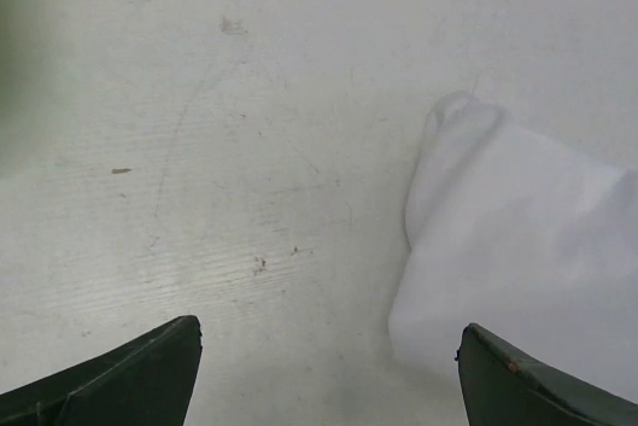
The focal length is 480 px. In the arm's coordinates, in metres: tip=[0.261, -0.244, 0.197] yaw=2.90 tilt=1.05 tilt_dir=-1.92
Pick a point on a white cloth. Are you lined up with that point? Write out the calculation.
White cloth: at (591, 263)
Where the gripper would land if lowered vertically: (291, 340)
Error right in the image ≈ 0.227 m
Error up in the image ≈ 0.060 m
Image right, in the arm's axes = (cos(yaw), sin(yaw)) = (cos(2.90), sin(2.90)) = (-0.971, 0.239)
Image up, in the arm's axes = (-sin(yaw), cos(yaw)) = (-0.239, -0.971)
Move = error right × image right + error up × image up = 0.227 × (-0.971, 0.239) + 0.060 × (-0.239, -0.971) = (-0.235, -0.004) m
New position = tip + move = (0.261, -0.244) + (-0.235, -0.004) = (0.026, -0.248) m
Distance to move = √((-0.235)² + (-0.004)²) = 0.235 m
Lined up (within 0.02 m)? 0.235 ≥ 0.02, so no
